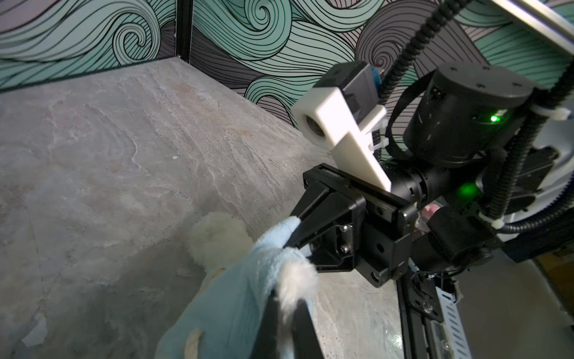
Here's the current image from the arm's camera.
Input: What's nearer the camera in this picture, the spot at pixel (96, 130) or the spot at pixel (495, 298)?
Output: the spot at pixel (96, 130)
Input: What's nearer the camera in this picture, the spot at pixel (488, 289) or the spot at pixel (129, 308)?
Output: the spot at pixel (129, 308)
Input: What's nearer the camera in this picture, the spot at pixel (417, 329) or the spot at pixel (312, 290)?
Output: the spot at pixel (312, 290)
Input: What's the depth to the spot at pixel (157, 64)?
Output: 20.8 inches
